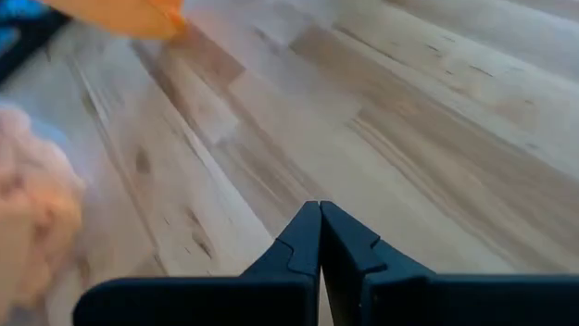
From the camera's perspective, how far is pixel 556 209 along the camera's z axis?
17.3cm

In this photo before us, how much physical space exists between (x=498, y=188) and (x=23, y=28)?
75.7cm

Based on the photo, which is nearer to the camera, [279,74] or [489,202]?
[489,202]

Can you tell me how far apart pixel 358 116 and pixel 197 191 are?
16.1cm

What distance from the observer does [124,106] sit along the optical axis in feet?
1.278

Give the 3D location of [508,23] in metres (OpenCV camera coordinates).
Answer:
(0.171, -0.109, 0.231)

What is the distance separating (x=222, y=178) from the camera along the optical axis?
280mm

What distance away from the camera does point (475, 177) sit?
0.197 metres

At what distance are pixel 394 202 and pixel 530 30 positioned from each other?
6.59 inches

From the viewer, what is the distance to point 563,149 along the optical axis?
0.184 m

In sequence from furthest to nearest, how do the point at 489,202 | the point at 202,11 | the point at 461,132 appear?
1. the point at 202,11
2. the point at 461,132
3. the point at 489,202

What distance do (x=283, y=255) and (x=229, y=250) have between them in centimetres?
19.4

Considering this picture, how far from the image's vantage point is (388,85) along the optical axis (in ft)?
0.822

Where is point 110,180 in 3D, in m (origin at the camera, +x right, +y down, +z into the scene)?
(-0.201, 0.019, 0.341)

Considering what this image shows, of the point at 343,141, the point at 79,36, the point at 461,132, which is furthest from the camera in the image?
the point at 79,36

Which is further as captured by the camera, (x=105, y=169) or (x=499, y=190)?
(x=105, y=169)

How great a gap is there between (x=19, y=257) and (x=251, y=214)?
193 millimetres

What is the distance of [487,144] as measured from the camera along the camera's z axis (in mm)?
202

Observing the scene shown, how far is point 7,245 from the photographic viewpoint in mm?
237

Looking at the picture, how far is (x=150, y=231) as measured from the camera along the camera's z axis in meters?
0.288

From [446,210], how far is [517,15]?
0.169 metres

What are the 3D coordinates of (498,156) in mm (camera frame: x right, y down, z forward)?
(139, -5, 197)

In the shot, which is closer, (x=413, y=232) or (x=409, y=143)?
(x=413, y=232)
